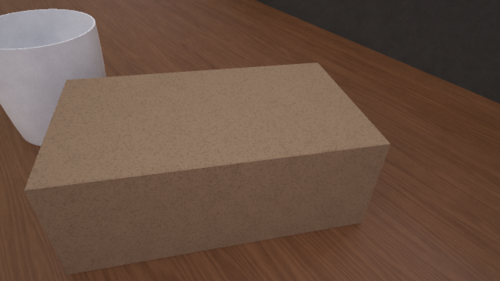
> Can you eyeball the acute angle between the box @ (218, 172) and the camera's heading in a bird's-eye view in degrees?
75
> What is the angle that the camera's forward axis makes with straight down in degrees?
52
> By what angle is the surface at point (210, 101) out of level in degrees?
0
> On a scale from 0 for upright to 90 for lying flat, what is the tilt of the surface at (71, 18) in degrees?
0
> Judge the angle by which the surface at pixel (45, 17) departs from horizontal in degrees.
90
